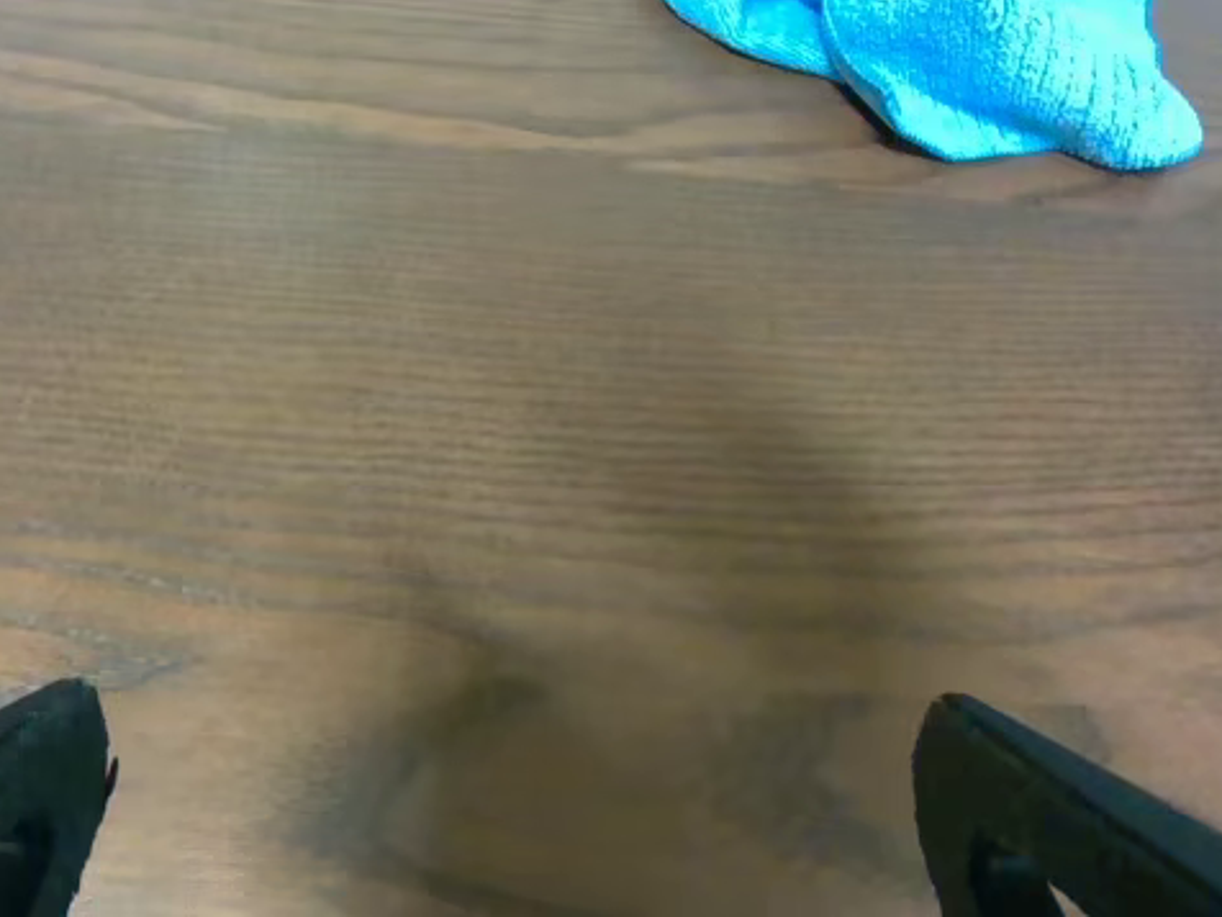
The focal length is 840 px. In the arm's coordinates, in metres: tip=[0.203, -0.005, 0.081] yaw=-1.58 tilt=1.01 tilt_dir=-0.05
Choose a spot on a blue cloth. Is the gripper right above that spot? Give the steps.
Blue cloth: pixel (1005, 73)
Going straight down, the gripper lands at: (474, 862)
Error right in the picture ≈ 0.178 m
Error up in the picture ≈ 0.246 m
Picture right, in the arm's axes = (cos(yaw), sin(yaw)) = (cos(-1.58), sin(-1.58)) = (-0.009, -1.000)
Picture up, in the arm's axes = (-sin(yaw), cos(yaw)) = (1.000, -0.009)
Move = error right * picture right + error up * picture up = 0.178 * (-0.009, -1.000) + 0.246 * (1.000, -0.009) = (0.244, -0.180) m
New position = tip + move = (0.203, -0.005) + (0.244, -0.180) = (0.447, -0.185) m
Distance to move = sqrt(0.244^2 + (-0.180)^2) = 0.303 m
Lined up (within 0.02 m)? 0.303 >= 0.02, so no
